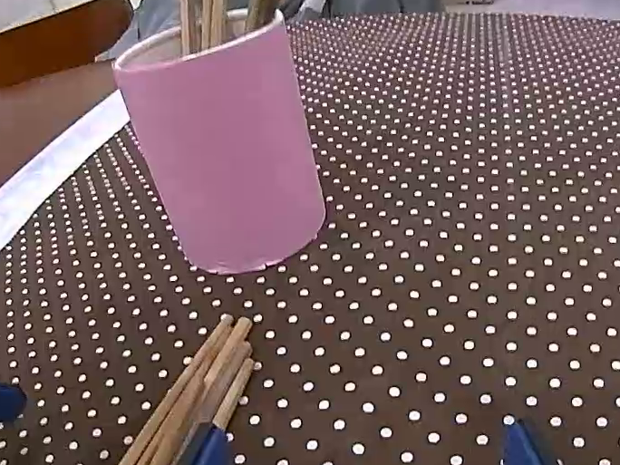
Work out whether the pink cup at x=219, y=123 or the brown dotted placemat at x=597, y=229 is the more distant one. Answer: the brown dotted placemat
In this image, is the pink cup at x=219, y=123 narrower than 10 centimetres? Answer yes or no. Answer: yes
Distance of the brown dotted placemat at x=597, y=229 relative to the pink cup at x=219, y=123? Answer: approximately 7.2 inches
